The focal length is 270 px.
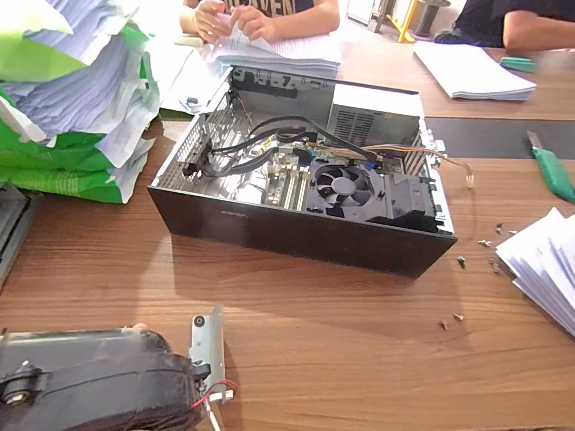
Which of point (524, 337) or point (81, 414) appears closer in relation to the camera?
point (81, 414)

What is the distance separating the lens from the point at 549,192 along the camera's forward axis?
515 millimetres

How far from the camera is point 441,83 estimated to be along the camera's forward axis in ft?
2.541

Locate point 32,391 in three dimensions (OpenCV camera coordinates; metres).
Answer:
(-0.128, 0.088, 0.133)

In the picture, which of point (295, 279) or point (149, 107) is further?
point (149, 107)

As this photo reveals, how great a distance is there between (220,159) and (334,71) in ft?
1.398

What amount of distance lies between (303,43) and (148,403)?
33.48 inches

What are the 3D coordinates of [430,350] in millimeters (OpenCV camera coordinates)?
(174, 164, 322)

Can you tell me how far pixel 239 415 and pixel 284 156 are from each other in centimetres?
39.1

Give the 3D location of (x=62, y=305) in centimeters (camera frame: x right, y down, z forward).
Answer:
(-28.2, 11.2, 33.2)

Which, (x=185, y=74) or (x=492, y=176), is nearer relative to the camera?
(x=492, y=176)

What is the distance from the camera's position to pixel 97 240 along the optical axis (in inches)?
15.18

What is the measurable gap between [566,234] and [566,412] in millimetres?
237

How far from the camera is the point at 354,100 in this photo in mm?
484

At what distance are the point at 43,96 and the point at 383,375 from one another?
0.510m

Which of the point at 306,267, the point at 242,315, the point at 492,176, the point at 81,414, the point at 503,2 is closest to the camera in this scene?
the point at 81,414

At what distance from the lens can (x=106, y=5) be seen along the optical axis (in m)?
0.405

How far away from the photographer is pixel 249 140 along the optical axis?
0.514 metres

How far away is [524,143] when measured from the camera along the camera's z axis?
0.627 meters

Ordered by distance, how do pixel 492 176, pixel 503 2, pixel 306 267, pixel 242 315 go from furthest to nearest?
pixel 503 2 → pixel 492 176 → pixel 306 267 → pixel 242 315

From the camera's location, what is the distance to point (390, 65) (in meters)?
0.857

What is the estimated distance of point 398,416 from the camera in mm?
279

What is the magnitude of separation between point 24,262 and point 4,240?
0.040 metres
